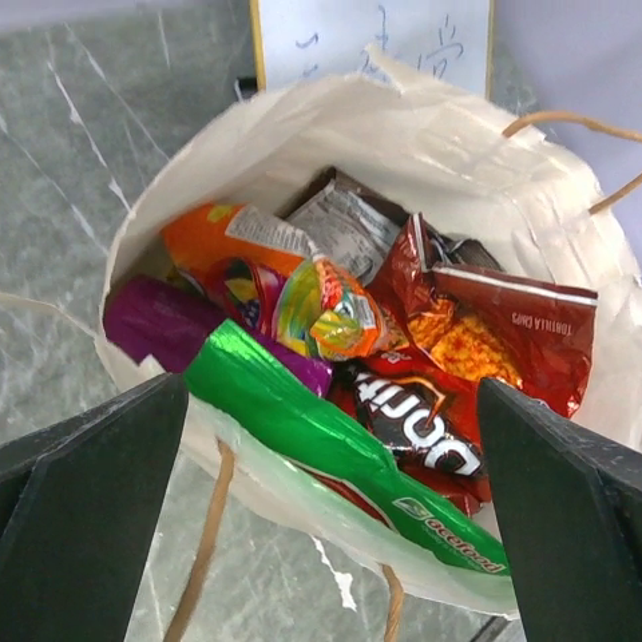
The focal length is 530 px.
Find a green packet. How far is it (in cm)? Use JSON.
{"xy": [234, 375], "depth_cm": 21.6}
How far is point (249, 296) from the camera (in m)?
0.281
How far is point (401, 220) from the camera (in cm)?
32.4
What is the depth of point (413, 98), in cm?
24.3
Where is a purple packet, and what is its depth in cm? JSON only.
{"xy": [151, 317], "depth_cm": 27.1}
